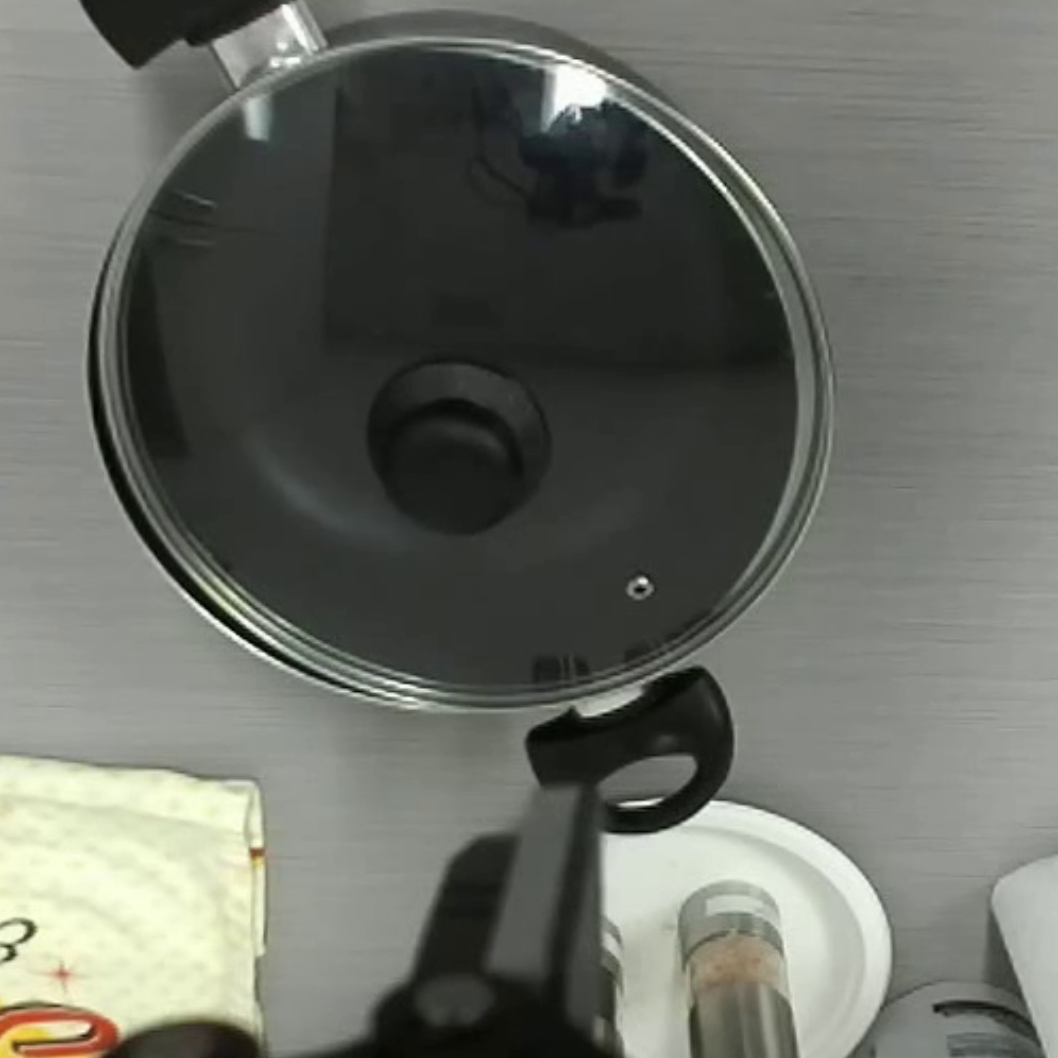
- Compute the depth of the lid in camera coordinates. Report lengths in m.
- Maybe 0.559 m.
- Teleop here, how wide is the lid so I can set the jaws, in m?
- Roughly 0.241 m.
